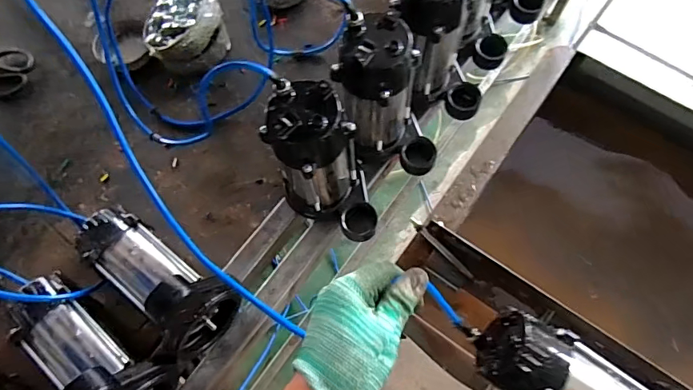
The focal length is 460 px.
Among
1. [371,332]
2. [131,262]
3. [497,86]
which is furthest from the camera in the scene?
[497,86]

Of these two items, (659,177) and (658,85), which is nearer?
(659,177)

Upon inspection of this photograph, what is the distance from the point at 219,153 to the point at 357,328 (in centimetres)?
50.9

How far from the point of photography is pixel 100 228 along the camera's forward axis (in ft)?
2.058

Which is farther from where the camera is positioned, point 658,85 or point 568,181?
point 658,85

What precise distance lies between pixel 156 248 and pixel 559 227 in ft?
2.344

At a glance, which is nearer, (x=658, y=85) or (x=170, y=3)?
(x=170, y=3)

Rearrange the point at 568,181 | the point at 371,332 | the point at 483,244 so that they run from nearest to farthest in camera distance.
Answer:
the point at 371,332 < the point at 483,244 < the point at 568,181

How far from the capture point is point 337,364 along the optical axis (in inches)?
13.04

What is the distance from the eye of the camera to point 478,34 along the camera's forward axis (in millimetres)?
783

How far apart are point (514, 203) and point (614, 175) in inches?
7.88

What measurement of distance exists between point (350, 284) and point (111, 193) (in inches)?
21.84

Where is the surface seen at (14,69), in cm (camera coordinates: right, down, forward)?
(-61.9, -23.3, 84.7)

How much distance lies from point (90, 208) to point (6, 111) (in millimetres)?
272

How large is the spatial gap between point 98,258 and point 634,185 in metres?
0.934

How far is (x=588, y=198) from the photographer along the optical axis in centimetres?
92.1

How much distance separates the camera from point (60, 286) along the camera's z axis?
2.010 feet

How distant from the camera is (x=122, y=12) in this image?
0.892m

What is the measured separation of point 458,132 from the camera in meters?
1.512

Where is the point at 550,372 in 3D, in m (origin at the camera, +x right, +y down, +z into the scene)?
(0.212, 0.184, 0.472)

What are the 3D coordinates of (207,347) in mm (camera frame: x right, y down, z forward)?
(-193, 212, 632)

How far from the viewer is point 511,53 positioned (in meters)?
1.495

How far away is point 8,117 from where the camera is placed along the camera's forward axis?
809mm
